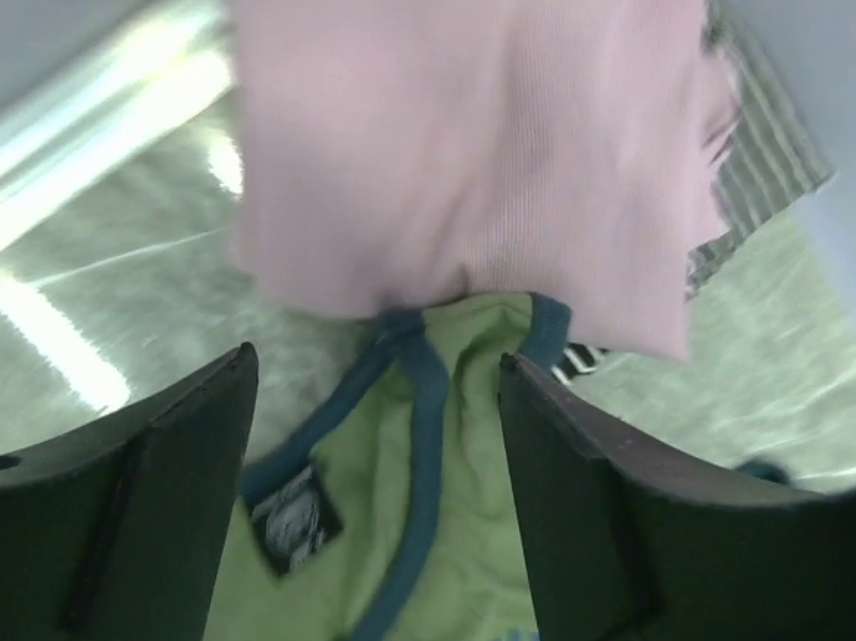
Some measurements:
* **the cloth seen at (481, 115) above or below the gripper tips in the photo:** Above.
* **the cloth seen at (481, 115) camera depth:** 21.3 cm.
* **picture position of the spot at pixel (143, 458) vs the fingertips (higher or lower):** Lower.
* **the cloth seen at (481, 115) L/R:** Right.
